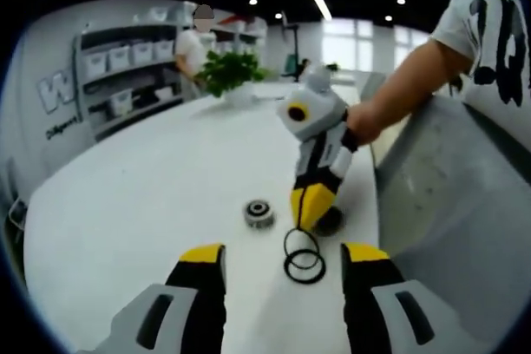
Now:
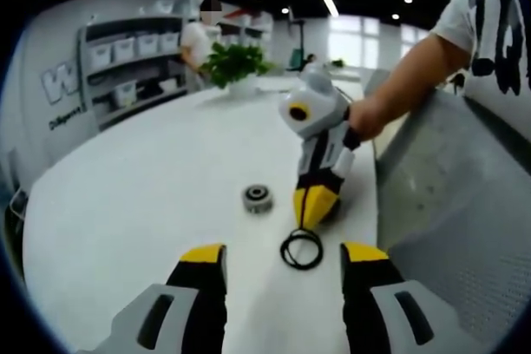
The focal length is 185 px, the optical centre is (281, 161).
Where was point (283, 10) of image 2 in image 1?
[276, 15]
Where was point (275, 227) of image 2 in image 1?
[277, 241]
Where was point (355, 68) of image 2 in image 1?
[349, 71]
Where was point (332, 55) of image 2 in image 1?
[326, 59]
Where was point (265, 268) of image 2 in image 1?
[268, 282]
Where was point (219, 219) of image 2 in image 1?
[221, 233]
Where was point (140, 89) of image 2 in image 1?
[135, 98]
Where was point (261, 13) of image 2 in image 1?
[255, 19]
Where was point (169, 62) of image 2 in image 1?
[164, 71]
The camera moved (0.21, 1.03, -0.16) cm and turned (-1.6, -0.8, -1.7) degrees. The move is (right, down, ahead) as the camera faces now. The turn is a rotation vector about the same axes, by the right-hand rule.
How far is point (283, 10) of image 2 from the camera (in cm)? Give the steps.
Same point in image 1: (276, 15)
Lens distortion: too large to triangulate
Depth ≈ 371.0 cm
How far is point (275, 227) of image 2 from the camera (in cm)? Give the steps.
Same point in image 1: (277, 241)
Lens distortion: too large to triangulate
Depth ≈ 21.6 cm
